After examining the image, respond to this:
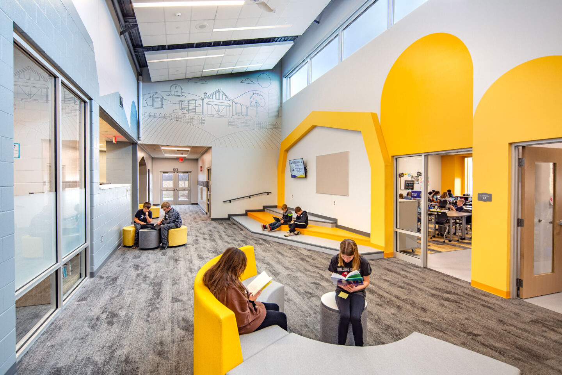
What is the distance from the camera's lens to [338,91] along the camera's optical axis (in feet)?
24.4

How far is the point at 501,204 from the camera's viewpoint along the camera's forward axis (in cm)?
379

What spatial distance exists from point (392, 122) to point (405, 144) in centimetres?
58

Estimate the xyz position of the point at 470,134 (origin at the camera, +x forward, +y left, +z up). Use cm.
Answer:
(423, -287, 81)

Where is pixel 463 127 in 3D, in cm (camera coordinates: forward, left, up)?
(431, -282, 92)

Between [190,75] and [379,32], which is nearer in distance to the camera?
[379,32]

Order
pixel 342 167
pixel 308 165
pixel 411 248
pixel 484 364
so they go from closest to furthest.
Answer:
pixel 484 364, pixel 411 248, pixel 342 167, pixel 308 165

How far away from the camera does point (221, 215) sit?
35.9ft

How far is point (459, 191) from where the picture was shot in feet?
41.0

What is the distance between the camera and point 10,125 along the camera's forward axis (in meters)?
2.21

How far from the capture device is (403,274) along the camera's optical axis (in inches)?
184

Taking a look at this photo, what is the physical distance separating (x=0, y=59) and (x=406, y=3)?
6.30m

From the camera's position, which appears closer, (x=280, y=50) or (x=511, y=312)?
(x=511, y=312)

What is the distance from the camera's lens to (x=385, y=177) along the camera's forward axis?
19.0 feet

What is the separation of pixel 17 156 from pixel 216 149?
834 centimetres

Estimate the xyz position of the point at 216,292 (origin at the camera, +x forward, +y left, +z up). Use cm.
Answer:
(200, 46, -75)

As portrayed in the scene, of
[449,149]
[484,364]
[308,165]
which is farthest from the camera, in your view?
[308,165]

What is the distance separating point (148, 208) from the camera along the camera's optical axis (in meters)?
6.77

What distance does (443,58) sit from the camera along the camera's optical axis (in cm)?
461

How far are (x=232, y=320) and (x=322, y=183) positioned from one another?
22.7 ft

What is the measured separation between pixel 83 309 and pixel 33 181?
163cm

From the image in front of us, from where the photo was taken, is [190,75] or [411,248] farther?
[190,75]

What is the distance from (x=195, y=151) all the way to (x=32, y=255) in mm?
10336
